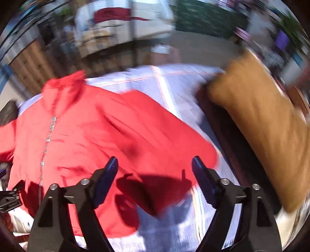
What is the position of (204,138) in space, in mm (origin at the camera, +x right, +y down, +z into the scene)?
(138, 31, 311)

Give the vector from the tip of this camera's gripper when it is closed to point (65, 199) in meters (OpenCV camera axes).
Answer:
(-0.065, 0.015, -0.075)

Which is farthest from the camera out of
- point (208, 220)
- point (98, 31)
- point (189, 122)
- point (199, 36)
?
point (199, 36)

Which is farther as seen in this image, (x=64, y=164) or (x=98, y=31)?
(x=98, y=31)

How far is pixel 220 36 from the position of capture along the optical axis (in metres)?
1.67

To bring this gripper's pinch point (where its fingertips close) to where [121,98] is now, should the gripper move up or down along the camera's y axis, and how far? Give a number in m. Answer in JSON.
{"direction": "up", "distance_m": 0.110}

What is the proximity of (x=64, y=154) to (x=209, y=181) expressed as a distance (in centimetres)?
30.8

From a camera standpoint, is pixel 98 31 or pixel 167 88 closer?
pixel 167 88

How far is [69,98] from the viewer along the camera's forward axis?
285 millimetres

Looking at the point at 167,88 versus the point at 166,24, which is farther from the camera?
the point at 166,24

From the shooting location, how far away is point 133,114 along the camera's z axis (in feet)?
0.87

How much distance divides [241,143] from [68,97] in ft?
1.64

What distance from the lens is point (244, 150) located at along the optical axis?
0.24 meters

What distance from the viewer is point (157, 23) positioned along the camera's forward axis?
0.98m

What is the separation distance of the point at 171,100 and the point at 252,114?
9.27 inches

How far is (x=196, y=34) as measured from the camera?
163.9 cm

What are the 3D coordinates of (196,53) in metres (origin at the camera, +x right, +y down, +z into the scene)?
(0.562, -0.986, 1.325)

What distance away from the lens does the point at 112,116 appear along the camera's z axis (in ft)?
0.82

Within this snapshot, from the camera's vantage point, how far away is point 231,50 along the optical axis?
152.7cm

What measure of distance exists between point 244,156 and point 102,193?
31.7cm

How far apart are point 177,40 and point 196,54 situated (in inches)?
16.04

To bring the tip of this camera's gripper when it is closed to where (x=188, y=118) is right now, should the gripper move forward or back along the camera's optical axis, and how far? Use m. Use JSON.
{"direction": "forward", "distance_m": 0.206}

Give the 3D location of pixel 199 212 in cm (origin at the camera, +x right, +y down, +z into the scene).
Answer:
(10.9, 20.5, 21.9)

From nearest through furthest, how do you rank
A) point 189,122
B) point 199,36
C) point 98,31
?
1. point 189,122
2. point 98,31
3. point 199,36

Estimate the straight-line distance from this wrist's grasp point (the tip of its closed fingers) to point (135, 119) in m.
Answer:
0.15

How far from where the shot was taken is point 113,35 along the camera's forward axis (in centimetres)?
89.3

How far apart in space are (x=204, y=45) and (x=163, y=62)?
1.16 meters
